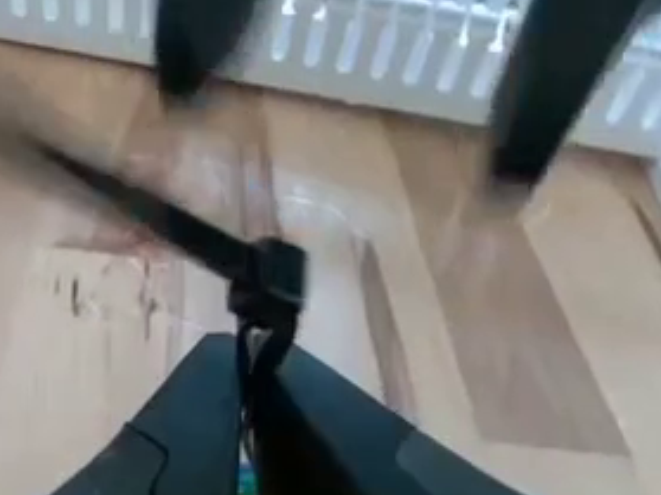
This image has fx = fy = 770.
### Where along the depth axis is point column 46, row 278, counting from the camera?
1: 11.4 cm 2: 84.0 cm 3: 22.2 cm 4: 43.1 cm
3

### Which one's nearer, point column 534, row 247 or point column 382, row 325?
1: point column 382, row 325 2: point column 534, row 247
1

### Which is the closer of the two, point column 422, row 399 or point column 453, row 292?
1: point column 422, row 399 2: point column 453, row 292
1

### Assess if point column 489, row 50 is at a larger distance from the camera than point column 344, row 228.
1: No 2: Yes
2

